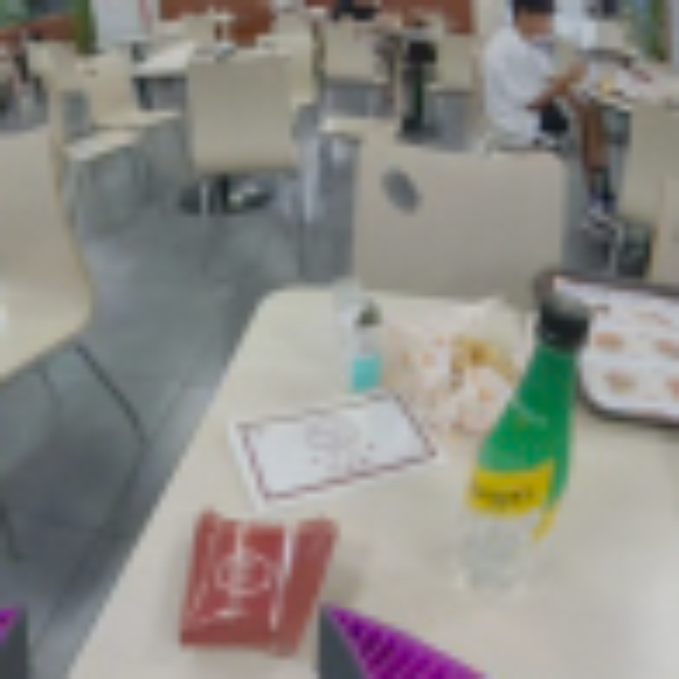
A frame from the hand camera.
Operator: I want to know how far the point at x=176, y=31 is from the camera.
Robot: Approx. 486.8 centimetres
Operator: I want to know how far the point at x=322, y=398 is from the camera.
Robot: Approx. 57.8 centimetres
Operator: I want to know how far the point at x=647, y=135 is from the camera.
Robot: Approx. 165.8 centimetres
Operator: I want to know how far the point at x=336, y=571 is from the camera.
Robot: Approx. 41.7 centimetres
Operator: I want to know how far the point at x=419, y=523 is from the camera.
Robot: Approx. 45.8 centimetres
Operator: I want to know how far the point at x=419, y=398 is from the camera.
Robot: Approx. 56.8 centimetres
